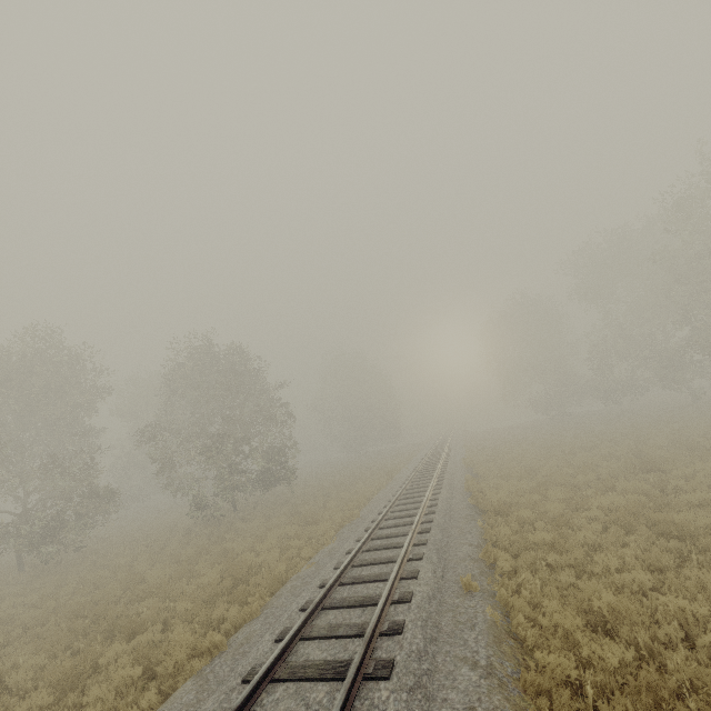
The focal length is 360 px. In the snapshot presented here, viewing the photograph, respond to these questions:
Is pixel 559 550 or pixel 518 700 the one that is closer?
pixel 518 700

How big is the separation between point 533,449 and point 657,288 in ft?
61.1

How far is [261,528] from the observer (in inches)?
736

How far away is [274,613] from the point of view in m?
8.30

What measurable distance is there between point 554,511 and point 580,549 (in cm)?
357

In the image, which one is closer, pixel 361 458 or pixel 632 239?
pixel 632 239

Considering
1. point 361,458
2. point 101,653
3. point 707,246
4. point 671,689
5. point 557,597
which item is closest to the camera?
point 671,689

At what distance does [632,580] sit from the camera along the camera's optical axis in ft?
23.2

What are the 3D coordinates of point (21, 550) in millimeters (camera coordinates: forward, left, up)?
(18297, 17182, -10035)

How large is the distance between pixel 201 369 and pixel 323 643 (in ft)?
68.0

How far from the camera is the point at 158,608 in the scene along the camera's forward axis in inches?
412

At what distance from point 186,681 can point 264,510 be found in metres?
17.4

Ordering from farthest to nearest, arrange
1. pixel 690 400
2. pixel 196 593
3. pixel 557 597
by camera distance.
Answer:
pixel 690 400 > pixel 196 593 > pixel 557 597

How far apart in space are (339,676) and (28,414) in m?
25.9

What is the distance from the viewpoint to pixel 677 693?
4629mm

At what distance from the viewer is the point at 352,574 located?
923 cm

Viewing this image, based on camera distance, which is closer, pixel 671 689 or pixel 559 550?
pixel 671 689

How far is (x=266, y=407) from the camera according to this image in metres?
26.9

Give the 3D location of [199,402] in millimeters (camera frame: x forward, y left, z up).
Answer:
(24672, 10832, -3277)

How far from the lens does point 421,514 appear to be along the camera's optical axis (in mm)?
13227

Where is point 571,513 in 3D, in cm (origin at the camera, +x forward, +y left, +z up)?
(1129, -686, -503)

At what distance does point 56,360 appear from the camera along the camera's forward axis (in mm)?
21109
